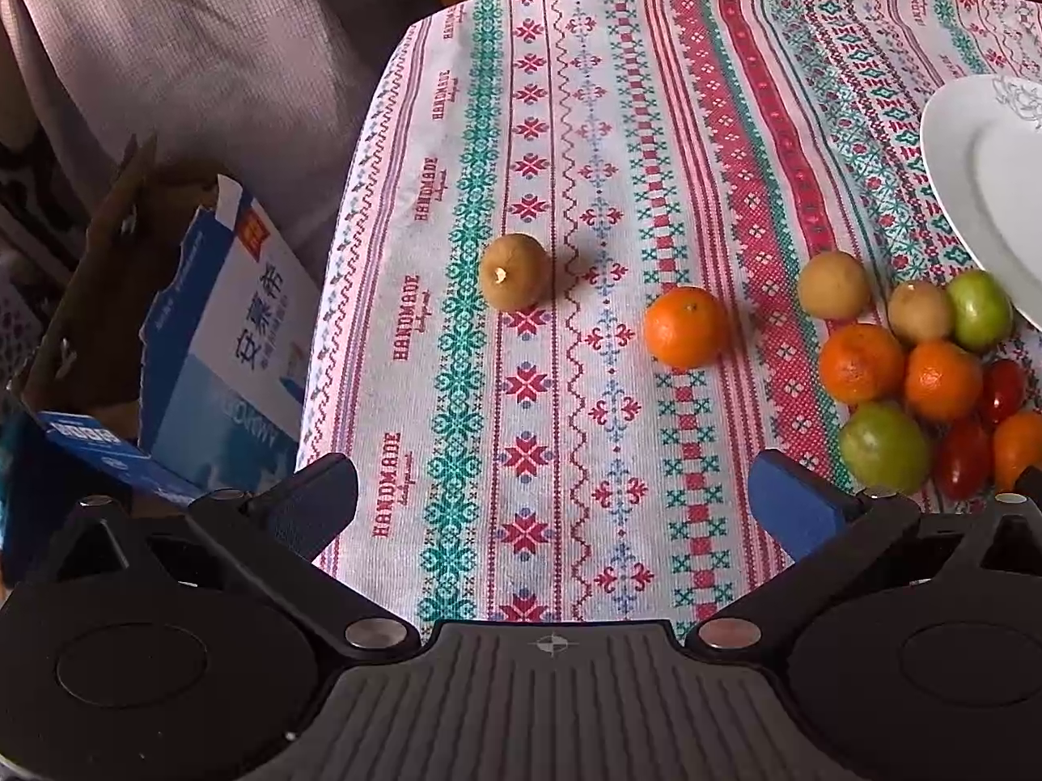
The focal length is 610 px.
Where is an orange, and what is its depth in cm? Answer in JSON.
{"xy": [861, 361], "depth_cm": 18.9}
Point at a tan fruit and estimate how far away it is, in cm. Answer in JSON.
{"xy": [829, 289], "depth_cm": 21.0}
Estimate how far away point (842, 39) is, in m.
0.312
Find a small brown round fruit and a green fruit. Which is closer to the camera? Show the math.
Small brown round fruit: at (514, 274), depth ~ 22.7 cm
Green fruit: at (883, 445), depth ~ 17.4 cm
Comparison: 17.4 < 22.7
Closer to the camera: green fruit
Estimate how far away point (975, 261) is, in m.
0.210
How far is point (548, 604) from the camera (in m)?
0.177
